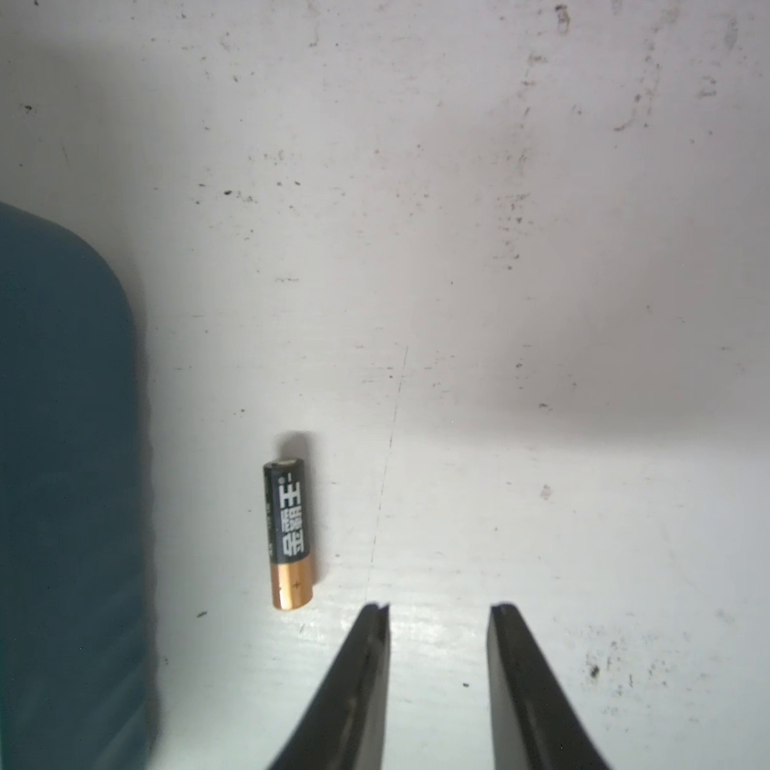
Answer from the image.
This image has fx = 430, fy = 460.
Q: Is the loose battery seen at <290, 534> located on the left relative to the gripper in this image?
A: yep
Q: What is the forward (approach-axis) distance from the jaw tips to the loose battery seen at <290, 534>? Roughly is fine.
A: 0.05 m
